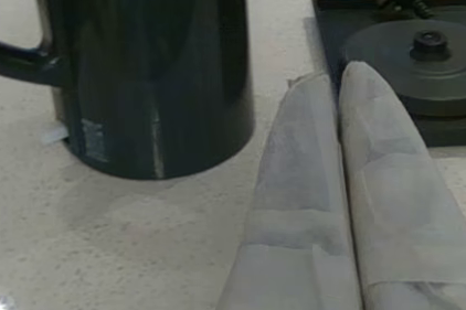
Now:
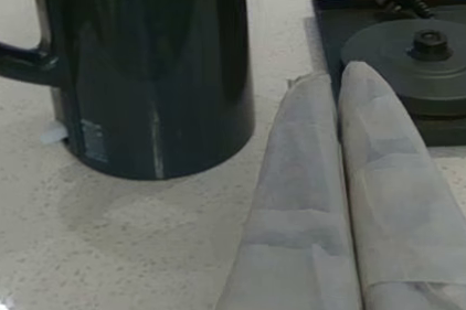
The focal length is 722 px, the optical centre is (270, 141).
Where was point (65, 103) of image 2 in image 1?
[66, 102]
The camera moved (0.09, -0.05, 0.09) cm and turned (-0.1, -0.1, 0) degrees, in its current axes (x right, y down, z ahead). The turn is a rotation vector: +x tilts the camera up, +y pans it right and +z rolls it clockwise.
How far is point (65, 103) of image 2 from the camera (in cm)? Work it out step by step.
In image 1: (66, 102)
Lens distortion: small
With the camera's turn undone = (66, 102) rotated by (0.1, 0.1, 0) degrees = (67, 101)
Shift in x = 67 − 65 = 2 px, too small to triangulate
Depth by eye ≈ 47.1 cm
